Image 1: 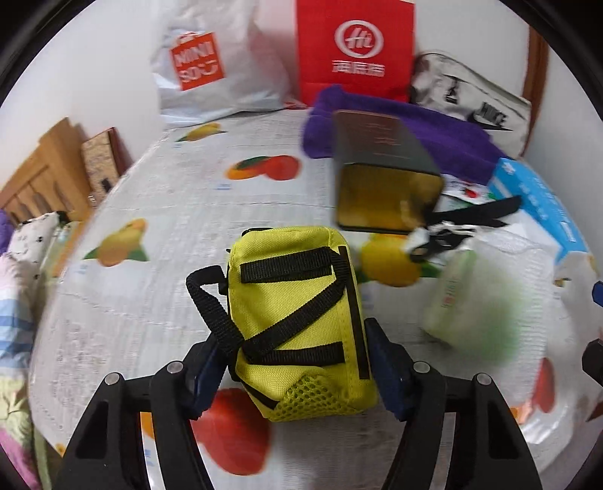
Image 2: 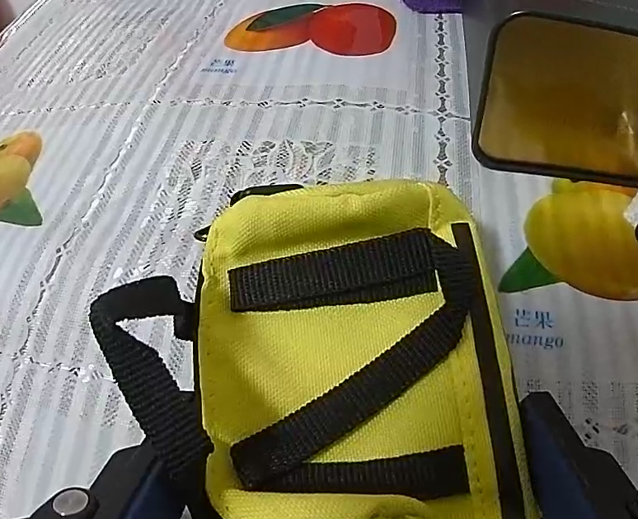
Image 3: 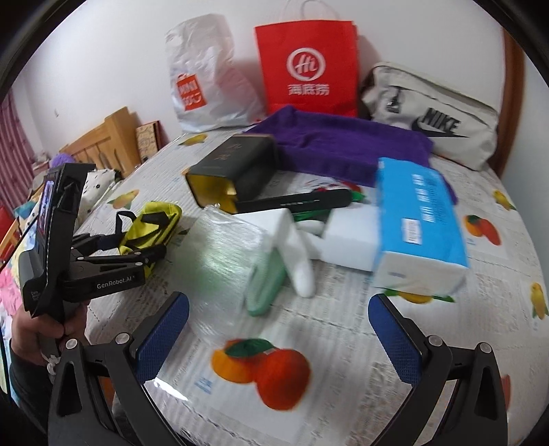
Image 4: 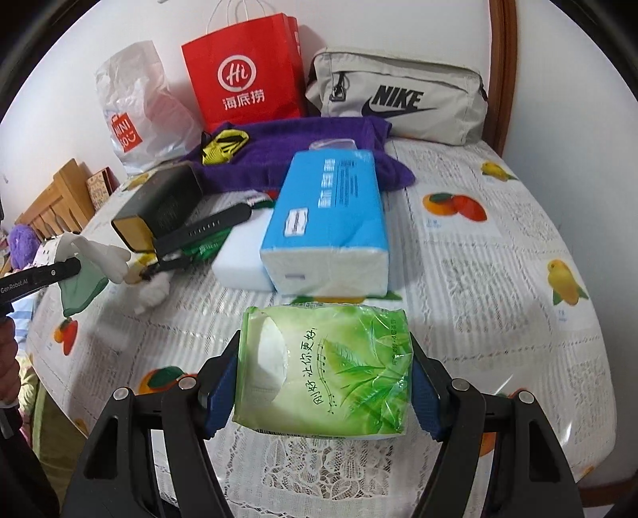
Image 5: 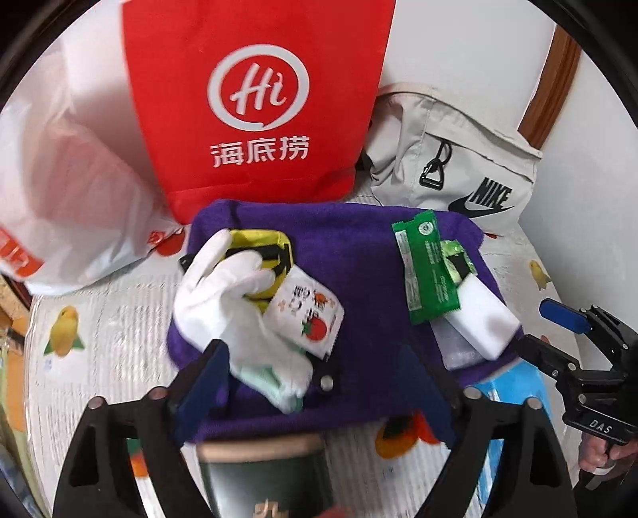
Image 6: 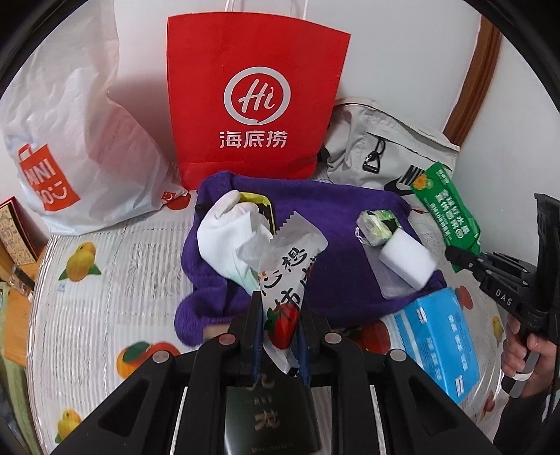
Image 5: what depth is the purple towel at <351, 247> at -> 10.7 in
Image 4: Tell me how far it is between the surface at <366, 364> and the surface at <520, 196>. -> 14.4 in
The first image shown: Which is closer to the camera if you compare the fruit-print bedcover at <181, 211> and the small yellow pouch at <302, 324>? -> The small yellow pouch
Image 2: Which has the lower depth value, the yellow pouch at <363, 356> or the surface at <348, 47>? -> The yellow pouch at <363, 356>
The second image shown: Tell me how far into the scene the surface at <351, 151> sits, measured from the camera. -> 7.0 in
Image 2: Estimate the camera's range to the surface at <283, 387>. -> 4.4 in
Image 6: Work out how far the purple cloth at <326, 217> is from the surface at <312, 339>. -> 10.8 in
